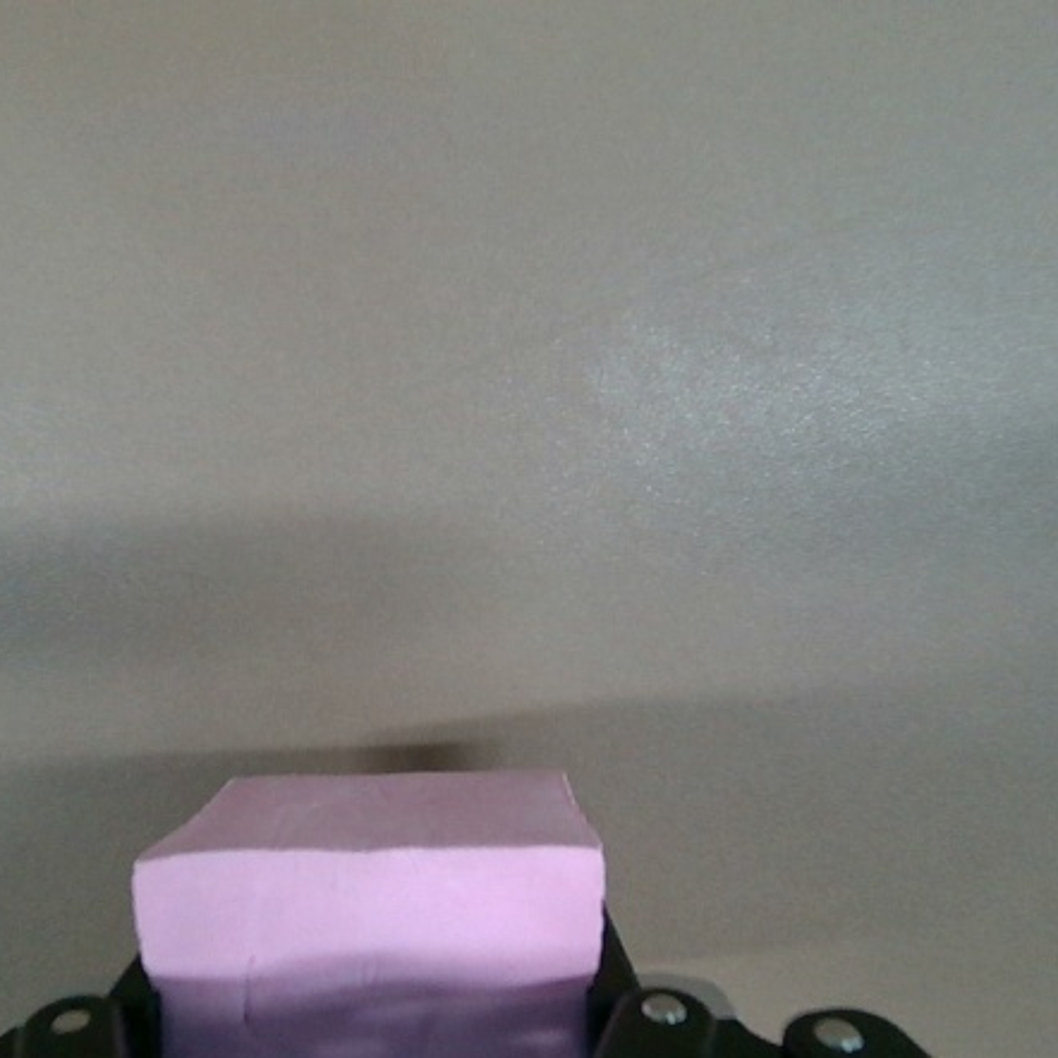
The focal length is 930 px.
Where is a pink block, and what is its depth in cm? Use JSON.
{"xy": [369, 946], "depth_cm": 11.8}
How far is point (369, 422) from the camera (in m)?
0.208
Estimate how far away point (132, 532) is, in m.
0.208
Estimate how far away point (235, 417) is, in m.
0.207
